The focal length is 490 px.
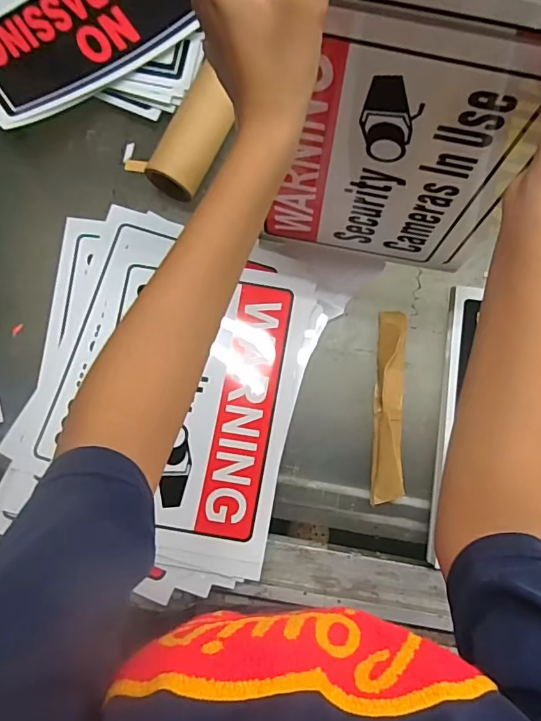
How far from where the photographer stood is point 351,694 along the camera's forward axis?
23.9 cm

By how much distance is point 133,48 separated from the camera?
0.694m

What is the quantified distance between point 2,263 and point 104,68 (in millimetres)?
294

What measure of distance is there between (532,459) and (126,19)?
0.745 metres

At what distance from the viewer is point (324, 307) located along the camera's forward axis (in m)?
0.648

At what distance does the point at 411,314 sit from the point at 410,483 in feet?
0.732

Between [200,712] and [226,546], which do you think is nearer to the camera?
[200,712]

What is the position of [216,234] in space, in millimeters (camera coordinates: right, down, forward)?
(-33, -79, 322)

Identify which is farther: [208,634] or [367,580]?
[367,580]

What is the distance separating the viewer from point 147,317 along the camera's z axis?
31.7 cm

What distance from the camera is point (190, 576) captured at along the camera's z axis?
0.547 meters

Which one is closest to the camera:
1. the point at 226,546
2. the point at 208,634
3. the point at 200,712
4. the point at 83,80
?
the point at 200,712

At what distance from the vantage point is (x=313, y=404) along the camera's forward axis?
0.628m

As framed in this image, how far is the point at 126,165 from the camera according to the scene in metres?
0.703

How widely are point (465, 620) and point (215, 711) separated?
0.179 metres

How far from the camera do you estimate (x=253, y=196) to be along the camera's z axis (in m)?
0.324

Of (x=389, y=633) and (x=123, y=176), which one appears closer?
(x=389, y=633)

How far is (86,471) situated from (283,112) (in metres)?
0.247

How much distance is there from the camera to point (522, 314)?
13.47 inches

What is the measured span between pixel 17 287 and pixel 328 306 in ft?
1.345

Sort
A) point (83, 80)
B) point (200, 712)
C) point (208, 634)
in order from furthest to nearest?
point (83, 80) > point (208, 634) > point (200, 712)

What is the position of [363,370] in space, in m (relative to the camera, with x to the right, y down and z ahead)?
(0.123, 0.015, 0.638)

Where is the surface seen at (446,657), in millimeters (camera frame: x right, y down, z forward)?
(101, 170, 265)
